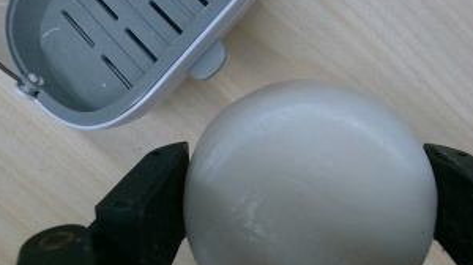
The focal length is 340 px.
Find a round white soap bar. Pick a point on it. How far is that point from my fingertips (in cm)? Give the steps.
Where the fingertips would meet: pixel (302, 163), depth ≈ 11.2 cm
Round white soap bar: pixel (311, 185), depth ≈ 7.8 cm
Forward = object depth − fingertip depth = 7.8 − 11.2 = -3.4 cm
Right of the fingertips ≈ -0.1 cm
Down from the fingertips ≈ 0.3 cm
Straight-line distance = √(forward² + right² + down²) = √((-3.4)² + (-0.1)² + 0.3²) = 3.4 cm
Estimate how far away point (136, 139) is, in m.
0.196
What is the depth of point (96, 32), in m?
0.156
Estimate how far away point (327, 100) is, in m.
0.078
